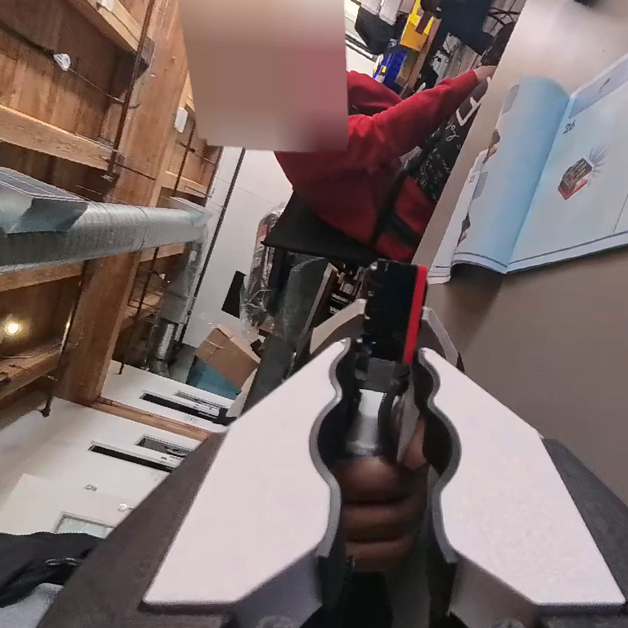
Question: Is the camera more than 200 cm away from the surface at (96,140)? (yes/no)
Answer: Yes.

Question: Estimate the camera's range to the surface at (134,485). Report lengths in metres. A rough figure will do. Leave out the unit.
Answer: 4.85

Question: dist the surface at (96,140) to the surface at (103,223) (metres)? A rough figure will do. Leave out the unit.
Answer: 1.77

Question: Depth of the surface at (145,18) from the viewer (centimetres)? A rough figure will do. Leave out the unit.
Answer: 515

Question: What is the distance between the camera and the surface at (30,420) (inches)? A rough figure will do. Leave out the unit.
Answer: 209

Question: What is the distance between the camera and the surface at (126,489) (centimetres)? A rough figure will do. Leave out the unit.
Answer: 476

